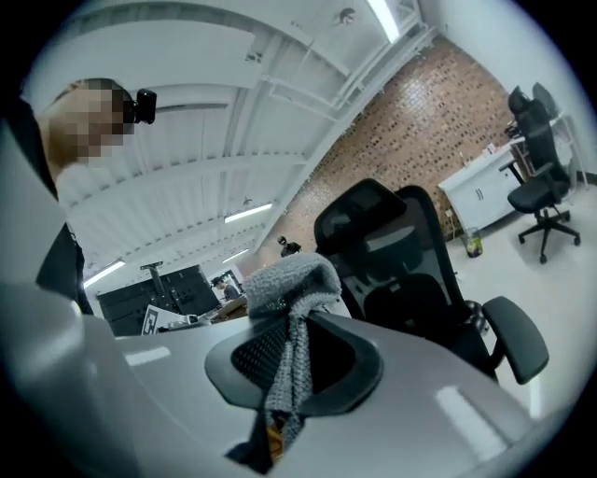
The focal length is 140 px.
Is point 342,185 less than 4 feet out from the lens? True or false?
false
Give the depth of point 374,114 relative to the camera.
5.7 feet
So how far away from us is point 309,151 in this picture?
9.3 feet
